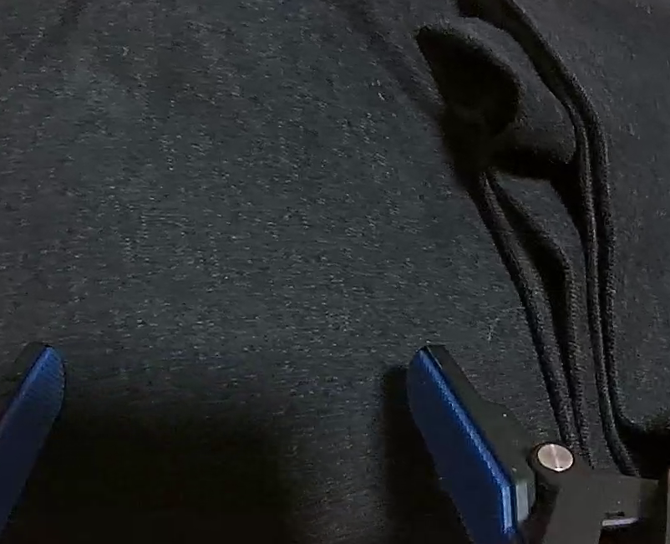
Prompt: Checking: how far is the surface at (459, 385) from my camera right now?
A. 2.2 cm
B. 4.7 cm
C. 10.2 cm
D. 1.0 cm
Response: C.

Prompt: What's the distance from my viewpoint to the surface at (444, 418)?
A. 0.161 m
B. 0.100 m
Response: B.

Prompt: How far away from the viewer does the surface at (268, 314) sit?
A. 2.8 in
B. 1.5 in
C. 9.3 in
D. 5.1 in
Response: D.

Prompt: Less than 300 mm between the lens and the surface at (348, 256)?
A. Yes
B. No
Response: A.

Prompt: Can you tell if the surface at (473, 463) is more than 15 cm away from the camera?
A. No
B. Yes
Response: A.

